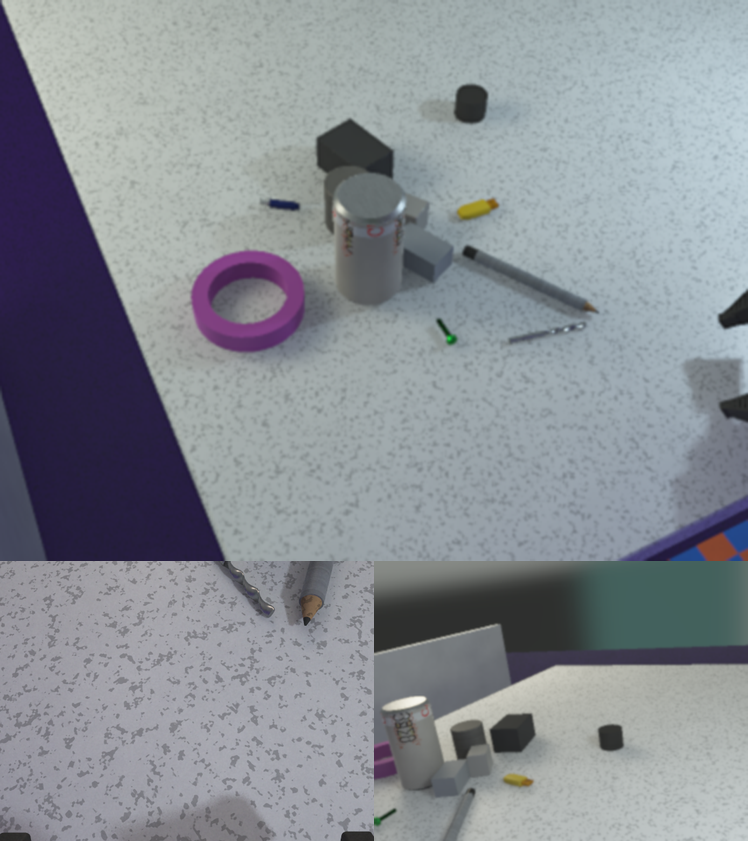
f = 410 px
How far does point (326, 711) lie from the point of view of this shot?
7.3 inches
which is nearer, point (225, 771) or point (274, 586)
point (225, 771)
Let me know the depth of point (79, 730).
7.5 inches
Camera-to-point (83, 594) range?
9.0 inches
What's the depth of point (359, 626) in this frame?
8.1 inches
Find the distance between point (85, 808) and the camera.
6.8 inches
